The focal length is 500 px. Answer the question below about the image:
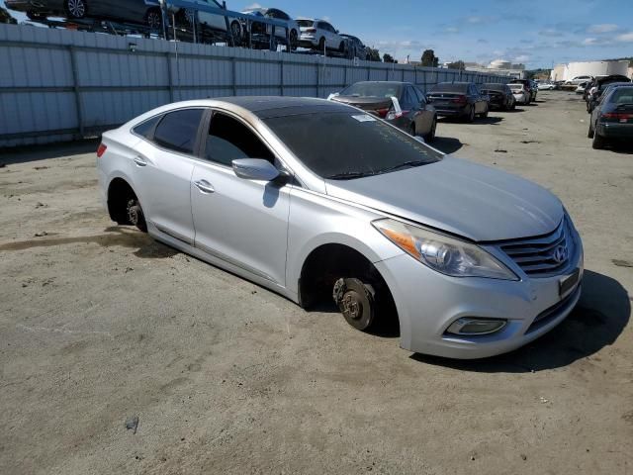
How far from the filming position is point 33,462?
2281mm

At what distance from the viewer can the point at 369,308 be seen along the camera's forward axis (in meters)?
3.22

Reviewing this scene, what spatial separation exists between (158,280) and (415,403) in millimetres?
2521

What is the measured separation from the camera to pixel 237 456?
2.32m

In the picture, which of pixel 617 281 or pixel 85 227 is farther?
pixel 85 227

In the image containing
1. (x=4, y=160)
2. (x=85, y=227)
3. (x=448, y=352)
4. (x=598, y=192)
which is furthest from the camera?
(x=4, y=160)

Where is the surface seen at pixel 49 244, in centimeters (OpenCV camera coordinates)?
(-273, 8, 514)

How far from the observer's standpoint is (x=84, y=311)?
12.2 ft

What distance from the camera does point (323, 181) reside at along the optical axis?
3.32 m

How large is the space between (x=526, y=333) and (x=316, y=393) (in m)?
1.27

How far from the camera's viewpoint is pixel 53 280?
4.28 m

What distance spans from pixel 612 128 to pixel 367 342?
37.7ft

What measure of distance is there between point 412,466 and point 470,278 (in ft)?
3.36

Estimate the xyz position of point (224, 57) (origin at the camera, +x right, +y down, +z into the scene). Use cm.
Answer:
(-318, -617, 1722)

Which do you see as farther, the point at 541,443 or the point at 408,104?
the point at 408,104

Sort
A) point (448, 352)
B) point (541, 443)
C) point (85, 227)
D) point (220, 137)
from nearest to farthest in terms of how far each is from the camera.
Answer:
point (541, 443), point (448, 352), point (220, 137), point (85, 227)

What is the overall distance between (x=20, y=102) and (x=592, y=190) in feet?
40.2

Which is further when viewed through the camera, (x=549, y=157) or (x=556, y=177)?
(x=549, y=157)

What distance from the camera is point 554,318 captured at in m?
3.07

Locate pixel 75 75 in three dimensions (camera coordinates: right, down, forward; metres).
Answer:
(-6.16, -4.13, 12.81)

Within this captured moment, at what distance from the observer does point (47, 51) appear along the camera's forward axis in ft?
39.9

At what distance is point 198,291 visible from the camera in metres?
4.07

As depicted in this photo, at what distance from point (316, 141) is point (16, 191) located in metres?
5.88
